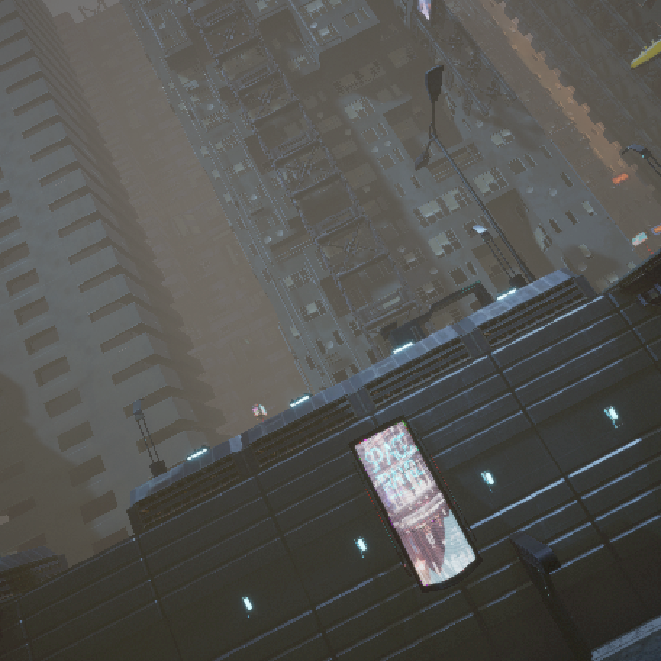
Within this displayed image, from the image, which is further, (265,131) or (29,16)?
(29,16)

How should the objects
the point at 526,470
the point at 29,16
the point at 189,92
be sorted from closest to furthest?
the point at 526,470 < the point at 189,92 < the point at 29,16

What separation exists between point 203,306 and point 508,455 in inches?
2403

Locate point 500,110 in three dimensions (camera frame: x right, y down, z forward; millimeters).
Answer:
(14648, -18847, 40484)

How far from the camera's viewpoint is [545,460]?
782 inches

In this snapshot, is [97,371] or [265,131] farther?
[265,131]

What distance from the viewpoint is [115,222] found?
4565cm

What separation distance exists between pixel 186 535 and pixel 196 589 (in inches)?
88.3

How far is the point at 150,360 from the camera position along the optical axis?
38.9 meters

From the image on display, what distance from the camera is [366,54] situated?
42.9m

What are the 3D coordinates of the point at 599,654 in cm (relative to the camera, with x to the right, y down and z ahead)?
(1023, 1235, 1744)

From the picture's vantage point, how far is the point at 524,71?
7004cm

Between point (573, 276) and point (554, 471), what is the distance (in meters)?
9.17

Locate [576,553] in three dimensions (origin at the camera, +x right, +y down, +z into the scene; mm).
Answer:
(9950, 9041, 18658)

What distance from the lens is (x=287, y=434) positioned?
21.5 m

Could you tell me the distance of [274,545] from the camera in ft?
65.4

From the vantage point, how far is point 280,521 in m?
20.2

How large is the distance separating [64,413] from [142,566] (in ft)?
72.9

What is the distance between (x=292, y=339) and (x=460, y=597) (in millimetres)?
25339

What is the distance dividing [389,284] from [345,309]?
477cm

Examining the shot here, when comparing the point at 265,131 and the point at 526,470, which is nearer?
the point at 526,470

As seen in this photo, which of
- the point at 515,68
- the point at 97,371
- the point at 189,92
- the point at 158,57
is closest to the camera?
the point at 97,371

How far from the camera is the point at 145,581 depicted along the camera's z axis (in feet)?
66.1
